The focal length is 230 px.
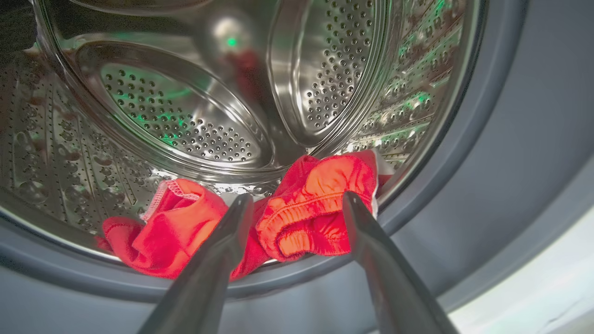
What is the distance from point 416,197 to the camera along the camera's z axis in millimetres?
142

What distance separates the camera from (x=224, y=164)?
42.6 cm

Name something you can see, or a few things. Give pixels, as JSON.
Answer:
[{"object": "grey rubber ring", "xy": [487, 162]}, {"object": "steel drum", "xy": [186, 116]}]

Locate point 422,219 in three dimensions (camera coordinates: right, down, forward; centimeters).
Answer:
(7.5, 2.5, 13.6)

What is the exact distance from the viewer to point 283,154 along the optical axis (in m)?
0.437

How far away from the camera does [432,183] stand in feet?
0.447

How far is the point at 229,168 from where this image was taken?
43.2 cm

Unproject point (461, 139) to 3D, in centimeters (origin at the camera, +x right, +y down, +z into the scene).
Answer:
(9.2, -2.2, 12.6)

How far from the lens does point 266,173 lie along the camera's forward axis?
44.3cm

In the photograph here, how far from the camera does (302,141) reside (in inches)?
16.80

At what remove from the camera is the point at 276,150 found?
436 mm
